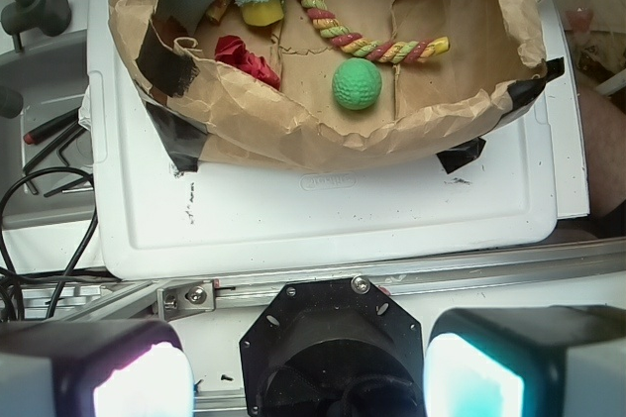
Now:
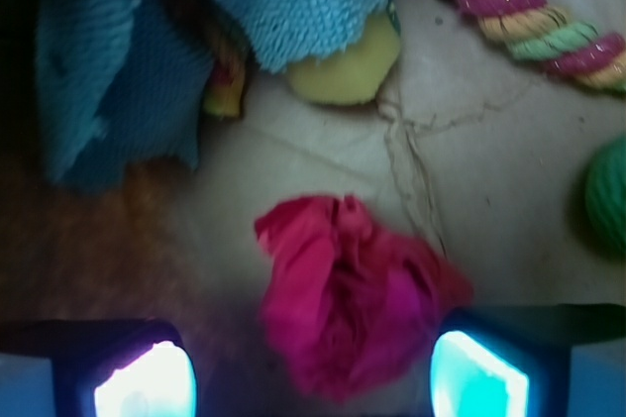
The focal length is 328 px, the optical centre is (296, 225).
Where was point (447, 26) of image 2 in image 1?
[304, 20]
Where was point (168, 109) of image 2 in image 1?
[196, 2]
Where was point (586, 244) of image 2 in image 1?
[332, 106]
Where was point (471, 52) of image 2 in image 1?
[309, 31]
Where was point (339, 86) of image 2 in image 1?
[258, 17]
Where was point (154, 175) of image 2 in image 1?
[170, 32]
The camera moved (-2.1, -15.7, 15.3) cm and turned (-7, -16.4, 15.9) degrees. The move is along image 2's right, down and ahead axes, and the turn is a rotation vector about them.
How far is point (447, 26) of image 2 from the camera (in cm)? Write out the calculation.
Same point in image 1: (304, 20)
Lens distortion: too large to triangulate
Depth ≈ 10.3 cm
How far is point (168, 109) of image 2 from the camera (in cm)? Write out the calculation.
Same point in image 1: (196, 2)
Lens distortion: too large to triangulate
Depth ≈ 10.0 cm
